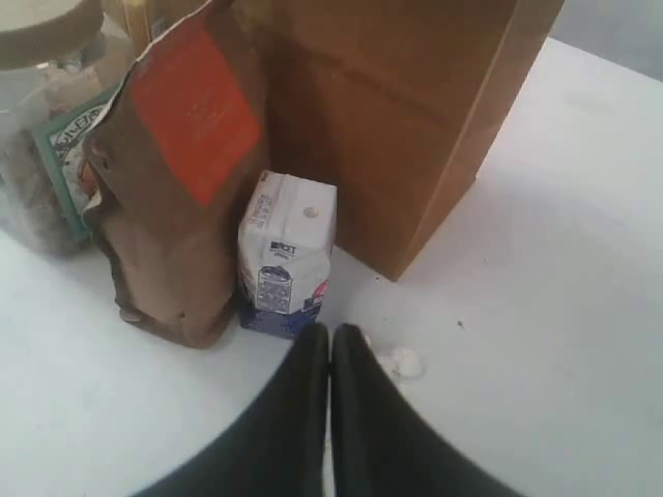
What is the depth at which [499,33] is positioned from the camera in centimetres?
22.6

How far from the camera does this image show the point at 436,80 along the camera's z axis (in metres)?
0.256

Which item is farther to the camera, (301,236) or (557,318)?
(557,318)

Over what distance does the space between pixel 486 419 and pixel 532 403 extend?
0.113ft

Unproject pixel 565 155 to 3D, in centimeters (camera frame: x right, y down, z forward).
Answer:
(22.1, -6.7, 48.2)

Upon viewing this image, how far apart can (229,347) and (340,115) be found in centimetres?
16.3

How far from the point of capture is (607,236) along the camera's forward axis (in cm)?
42.2

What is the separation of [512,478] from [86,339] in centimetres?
27.0

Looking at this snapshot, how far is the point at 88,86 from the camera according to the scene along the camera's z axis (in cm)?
27.7

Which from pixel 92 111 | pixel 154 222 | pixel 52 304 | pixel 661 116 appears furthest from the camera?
pixel 661 116

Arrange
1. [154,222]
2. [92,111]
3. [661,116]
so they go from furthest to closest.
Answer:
[661,116], [92,111], [154,222]

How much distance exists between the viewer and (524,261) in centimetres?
39.8

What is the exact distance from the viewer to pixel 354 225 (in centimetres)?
36.6

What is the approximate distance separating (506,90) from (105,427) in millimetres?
308

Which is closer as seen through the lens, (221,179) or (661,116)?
(221,179)

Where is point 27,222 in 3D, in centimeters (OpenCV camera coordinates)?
(-19.1, -0.3, 32.6)

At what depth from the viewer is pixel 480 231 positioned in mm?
414

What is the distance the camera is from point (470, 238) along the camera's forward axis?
0.409 meters

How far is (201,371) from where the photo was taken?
31.8 cm

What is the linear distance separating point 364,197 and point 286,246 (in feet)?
0.318

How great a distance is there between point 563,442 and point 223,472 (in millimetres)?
309

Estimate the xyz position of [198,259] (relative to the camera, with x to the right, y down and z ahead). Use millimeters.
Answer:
(-71, 17, 275)
